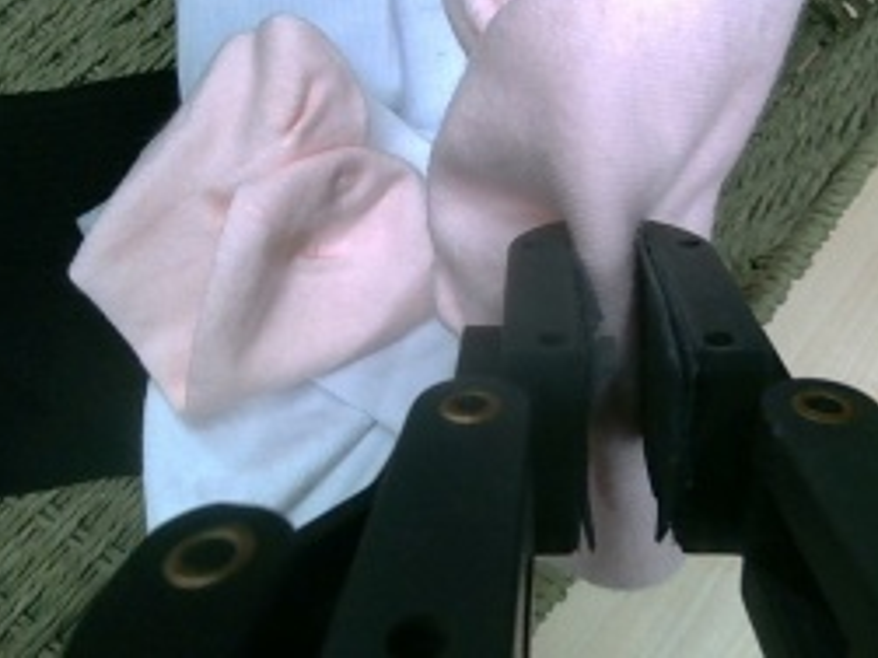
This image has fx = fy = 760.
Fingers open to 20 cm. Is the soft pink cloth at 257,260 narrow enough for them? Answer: Yes.
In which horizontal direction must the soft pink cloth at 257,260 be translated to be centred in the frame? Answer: right
